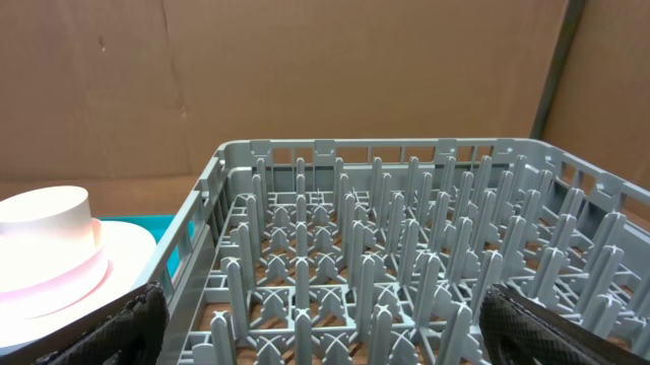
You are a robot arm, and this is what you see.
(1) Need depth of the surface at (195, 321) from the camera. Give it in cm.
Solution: 29.2 centimeters
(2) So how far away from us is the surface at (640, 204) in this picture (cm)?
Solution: 37.1 centimeters
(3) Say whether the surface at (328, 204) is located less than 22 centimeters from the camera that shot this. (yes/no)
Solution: no
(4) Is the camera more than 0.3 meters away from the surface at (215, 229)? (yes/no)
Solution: yes
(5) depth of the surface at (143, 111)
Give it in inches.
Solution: 21.3 inches
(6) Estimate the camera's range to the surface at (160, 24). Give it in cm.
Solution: 48.8 centimeters
